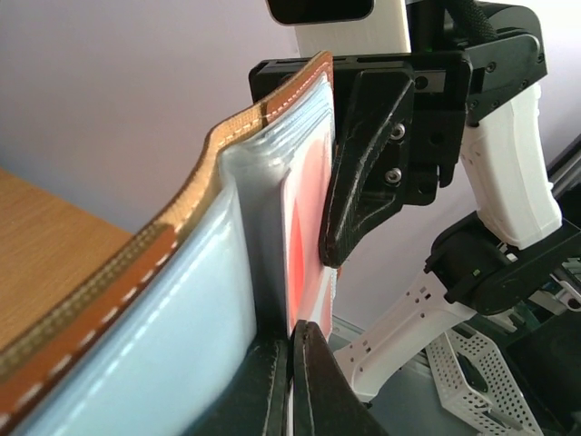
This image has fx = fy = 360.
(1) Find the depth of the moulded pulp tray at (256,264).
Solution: not in view
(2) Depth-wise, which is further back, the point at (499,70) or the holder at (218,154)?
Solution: the point at (499,70)
